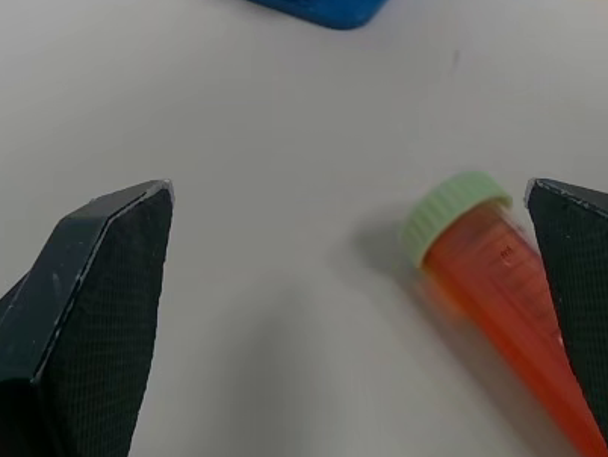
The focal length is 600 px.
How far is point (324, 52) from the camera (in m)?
0.261
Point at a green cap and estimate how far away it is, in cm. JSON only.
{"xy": [465, 191], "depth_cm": 16.7}
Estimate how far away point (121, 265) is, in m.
0.076
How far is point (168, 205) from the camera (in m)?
0.100
